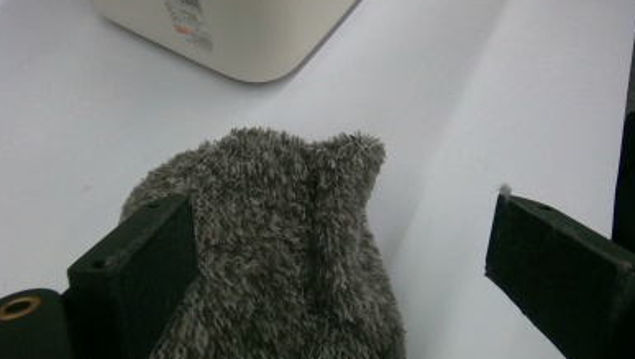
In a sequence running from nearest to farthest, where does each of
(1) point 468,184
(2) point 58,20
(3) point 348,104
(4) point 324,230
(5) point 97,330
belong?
1. (5) point 97,330
2. (4) point 324,230
3. (1) point 468,184
4. (3) point 348,104
5. (2) point 58,20

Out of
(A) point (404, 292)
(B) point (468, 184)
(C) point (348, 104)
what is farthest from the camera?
(C) point (348, 104)

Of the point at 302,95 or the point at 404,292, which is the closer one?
the point at 404,292

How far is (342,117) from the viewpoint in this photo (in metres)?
0.216

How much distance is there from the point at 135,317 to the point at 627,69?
30.9 cm

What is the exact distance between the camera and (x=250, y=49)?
19.3 cm

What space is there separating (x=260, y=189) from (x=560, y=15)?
259 mm

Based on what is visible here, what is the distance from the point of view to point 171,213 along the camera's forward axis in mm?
84

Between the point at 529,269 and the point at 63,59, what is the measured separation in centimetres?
28.8

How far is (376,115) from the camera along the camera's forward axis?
8.55 inches

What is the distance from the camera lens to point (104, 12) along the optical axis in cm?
23.4

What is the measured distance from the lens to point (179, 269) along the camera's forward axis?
3.48 inches

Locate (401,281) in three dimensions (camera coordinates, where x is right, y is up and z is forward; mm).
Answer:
(40, -49, 170)

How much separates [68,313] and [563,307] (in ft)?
0.310

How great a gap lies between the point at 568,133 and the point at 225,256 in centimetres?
20.8

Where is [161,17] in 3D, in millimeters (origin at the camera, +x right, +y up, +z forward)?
(-88, 92, 201)

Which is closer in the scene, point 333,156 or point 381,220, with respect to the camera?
point 333,156

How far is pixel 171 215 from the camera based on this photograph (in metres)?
0.084

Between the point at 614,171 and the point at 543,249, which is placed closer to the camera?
the point at 543,249

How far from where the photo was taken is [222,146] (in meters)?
0.156

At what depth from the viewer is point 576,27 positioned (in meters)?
0.256

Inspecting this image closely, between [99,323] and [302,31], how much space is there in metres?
0.184

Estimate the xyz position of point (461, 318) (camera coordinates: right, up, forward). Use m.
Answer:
(0.066, -0.064, 0.162)
